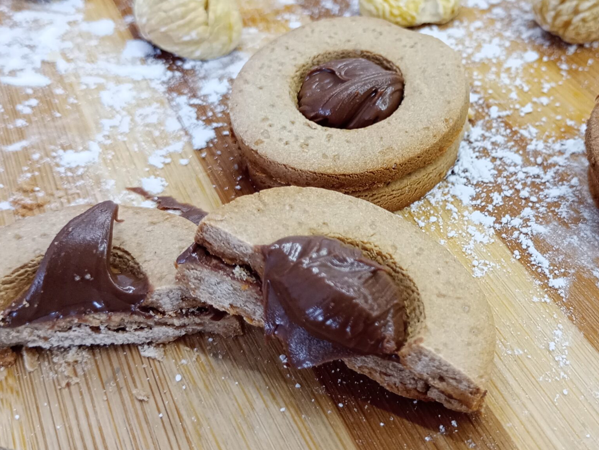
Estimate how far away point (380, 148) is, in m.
0.185
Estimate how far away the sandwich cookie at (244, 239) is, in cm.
13.9
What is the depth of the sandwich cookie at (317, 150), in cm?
19.2
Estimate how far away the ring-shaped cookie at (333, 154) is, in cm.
19.2
